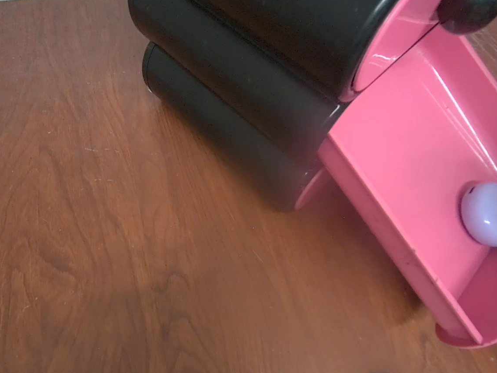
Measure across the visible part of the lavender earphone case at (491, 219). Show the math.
True span ~ 4.8 cm
Endpoints: (491, 181), (491, 247)
Span in pixels = 247 - 181 = 66 px
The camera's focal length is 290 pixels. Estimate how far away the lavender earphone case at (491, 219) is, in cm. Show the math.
Depth = focal length * true span / span in pixels = 290 * 4.8 / 66 = 21.1 cm
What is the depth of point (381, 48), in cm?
13.8
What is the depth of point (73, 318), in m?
0.23
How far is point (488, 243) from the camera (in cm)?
22.8
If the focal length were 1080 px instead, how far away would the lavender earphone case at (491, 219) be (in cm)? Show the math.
Depth = focal length * true span / span in pixels = 1080 * 4.8 / 66 = 78.5 cm
